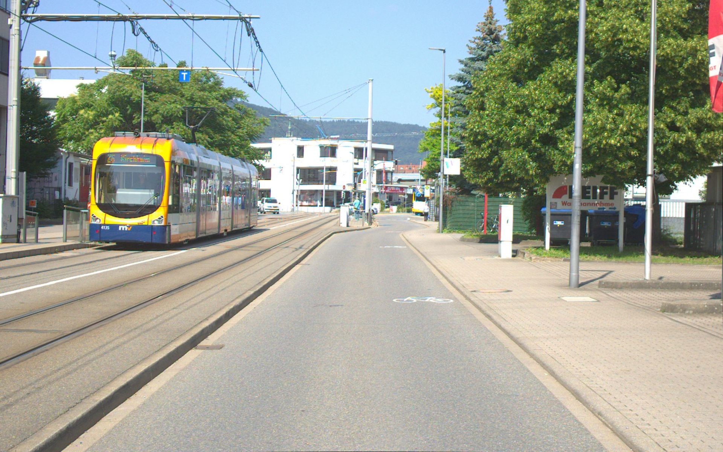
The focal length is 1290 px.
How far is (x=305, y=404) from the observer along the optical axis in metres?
9.79

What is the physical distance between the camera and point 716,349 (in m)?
13.3

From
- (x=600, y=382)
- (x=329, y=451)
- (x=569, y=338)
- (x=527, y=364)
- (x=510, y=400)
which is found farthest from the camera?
(x=569, y=338)

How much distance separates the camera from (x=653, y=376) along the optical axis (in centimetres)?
1116

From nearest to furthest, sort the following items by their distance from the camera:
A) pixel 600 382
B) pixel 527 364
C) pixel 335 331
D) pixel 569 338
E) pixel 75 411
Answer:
pixel 75 411
pixel 600 382
pixel 527 364
pixel 569 338
pixel 335 331

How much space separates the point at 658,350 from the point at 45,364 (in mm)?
6162

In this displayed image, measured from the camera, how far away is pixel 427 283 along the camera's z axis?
82.5 ft

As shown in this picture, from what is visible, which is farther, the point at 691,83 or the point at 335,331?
the point at 691,83

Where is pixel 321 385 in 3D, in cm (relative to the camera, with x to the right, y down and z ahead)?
(-31, 136, 1074)

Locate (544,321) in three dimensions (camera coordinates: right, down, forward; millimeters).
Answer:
(2334, 1248, 16233)

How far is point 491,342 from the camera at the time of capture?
46.5 feet

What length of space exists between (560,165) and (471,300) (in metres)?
15.9

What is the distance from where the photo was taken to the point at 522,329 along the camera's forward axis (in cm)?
1521

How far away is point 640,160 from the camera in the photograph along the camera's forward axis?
33.2 metres

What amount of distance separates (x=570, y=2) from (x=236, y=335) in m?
23.1

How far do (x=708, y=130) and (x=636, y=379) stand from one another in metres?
24.1

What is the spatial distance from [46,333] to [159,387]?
3.14 m

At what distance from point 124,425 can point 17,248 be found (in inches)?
832

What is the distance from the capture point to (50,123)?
79.2m

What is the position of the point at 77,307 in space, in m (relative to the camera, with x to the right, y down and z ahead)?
(-3.62, 1.09, 16.57)

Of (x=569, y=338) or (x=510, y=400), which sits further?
(x=569, y=338)

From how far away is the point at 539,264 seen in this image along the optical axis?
101 feet
